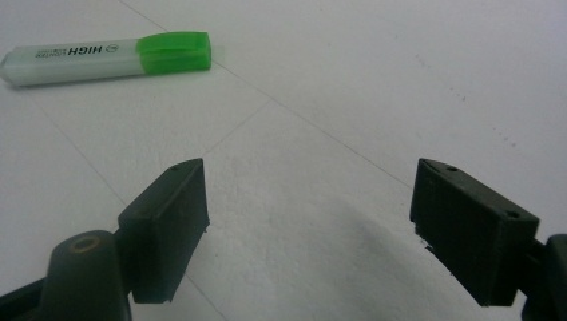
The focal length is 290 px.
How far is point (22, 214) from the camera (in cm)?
13.1
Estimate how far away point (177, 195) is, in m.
0.074
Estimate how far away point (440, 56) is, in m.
0.187
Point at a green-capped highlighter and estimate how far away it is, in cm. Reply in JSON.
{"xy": [106, 56], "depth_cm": 17.0}
